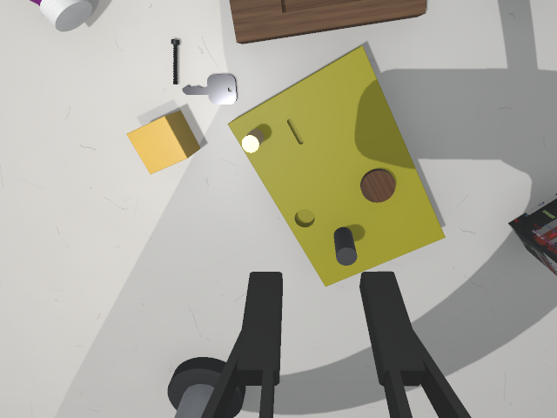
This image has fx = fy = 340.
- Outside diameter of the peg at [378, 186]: 2.7 cm
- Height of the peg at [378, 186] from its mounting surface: 0.6 cm
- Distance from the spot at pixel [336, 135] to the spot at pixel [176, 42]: 14.4 cm
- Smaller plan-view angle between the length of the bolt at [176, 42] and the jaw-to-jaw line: 82°
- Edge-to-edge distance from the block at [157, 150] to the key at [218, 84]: 1.4 cm
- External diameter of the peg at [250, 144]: 1.3 cm
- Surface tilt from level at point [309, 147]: 0°
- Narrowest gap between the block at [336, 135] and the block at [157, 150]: 3.8 cm
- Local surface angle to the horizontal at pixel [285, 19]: 0°
